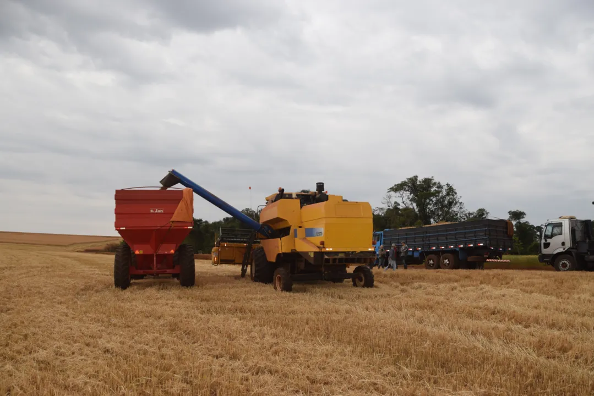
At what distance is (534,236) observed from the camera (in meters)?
42.3

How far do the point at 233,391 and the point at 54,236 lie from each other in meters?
57.9

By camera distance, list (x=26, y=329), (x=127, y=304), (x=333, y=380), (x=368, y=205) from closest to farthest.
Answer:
(x=333, y=380)
(x=26, y=329)
(x=127, y=304)
(x=368, y=205)

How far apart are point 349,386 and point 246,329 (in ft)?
8.24

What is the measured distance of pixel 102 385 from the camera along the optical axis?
396 cm

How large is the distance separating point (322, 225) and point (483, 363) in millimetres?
6484

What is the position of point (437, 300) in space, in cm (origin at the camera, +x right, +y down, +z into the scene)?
(288, 210, 933)

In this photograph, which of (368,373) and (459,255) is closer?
(368,373)

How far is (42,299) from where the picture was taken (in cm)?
892

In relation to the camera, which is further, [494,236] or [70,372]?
[494,236]

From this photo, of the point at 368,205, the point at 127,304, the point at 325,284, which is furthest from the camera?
the point at 325,284

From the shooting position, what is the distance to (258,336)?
5773 mm

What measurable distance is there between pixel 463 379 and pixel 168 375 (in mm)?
2713

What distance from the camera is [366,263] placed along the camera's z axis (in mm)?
11234

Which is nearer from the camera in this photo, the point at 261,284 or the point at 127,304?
the point at 127,304

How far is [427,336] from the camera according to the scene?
18.9 feet

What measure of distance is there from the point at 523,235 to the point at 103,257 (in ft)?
120

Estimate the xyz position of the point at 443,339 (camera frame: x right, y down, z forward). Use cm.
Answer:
(182, 175, 564)

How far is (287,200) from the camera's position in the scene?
40.0 ft

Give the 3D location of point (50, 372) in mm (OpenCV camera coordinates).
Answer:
(-2331, 1656, 4301)

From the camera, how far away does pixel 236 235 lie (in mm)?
16578

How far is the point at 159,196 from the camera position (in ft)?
38.5

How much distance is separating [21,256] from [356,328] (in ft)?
89.1
